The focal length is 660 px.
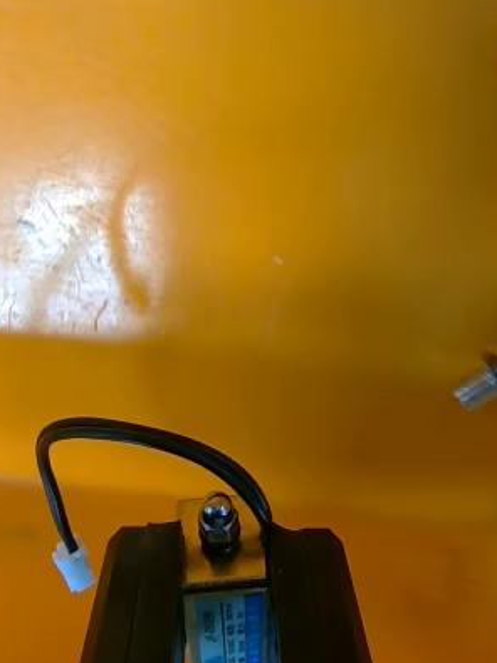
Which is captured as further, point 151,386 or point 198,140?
point 151,386

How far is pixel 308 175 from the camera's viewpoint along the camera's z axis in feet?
0.371

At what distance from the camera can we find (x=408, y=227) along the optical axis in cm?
12.1

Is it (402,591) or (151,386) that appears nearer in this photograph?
(151,386)

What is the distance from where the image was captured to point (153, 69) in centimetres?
9.9

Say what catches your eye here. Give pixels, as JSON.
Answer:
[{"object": "black cable", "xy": [136, 442]}]

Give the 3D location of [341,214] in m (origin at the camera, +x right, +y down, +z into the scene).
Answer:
(0.017, -0.021, 0.118)

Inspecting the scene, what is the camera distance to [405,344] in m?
0.140

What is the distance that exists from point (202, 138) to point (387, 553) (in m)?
0.117

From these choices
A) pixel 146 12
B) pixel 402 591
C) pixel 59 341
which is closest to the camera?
pixel 146 12

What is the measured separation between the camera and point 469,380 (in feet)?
0.471

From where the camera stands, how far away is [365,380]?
14.7cm

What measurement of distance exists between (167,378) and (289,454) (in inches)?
1.48

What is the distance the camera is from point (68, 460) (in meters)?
0.164

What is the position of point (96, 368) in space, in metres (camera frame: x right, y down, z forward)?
(-0.033, 0.008, 0.143)

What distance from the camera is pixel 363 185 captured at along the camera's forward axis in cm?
11.5

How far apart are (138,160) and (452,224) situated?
5.8 centimetres
